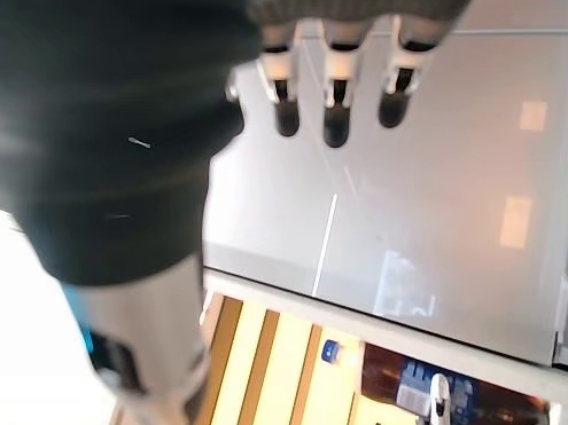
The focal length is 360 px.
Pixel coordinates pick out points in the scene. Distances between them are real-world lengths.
From pixel (x=272, y=294) to pixel (x=555, y=100) it is 426 mm.
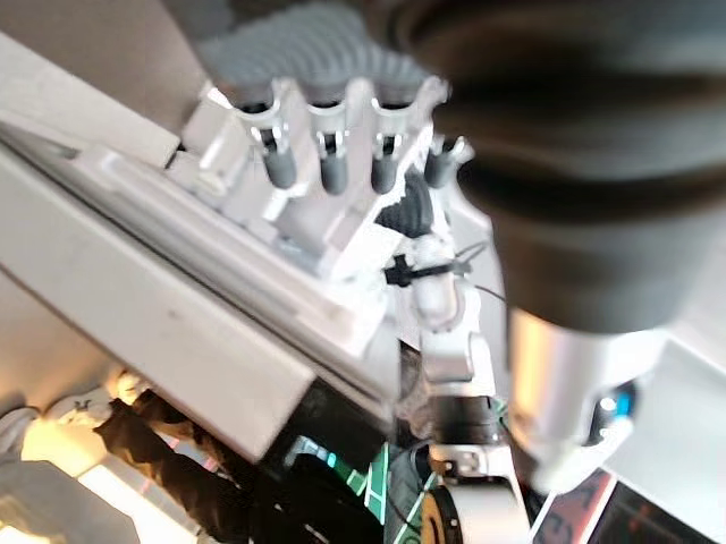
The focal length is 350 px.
From pixel (x=649, y=303) to pixel (x=639, y=238) it is 17 mm.
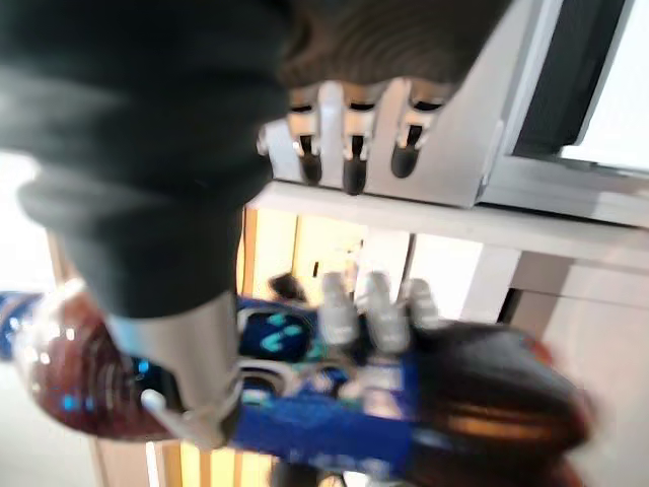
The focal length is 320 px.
From pixel (x=169, y=68) to pixel (x=203, y=213) it is 25 mm.
